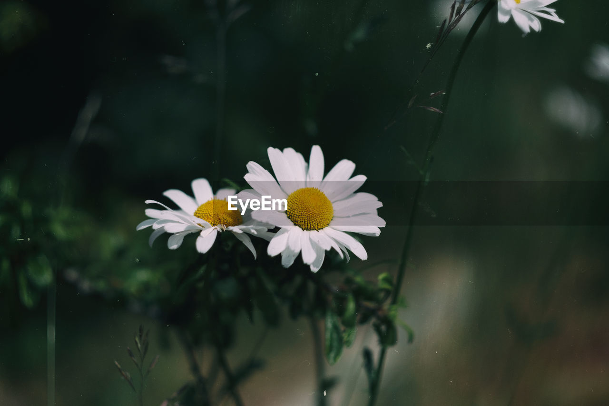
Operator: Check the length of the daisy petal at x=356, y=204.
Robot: 1.6 centimeters.
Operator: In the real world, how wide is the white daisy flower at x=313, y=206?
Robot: 4.7 centimeters.
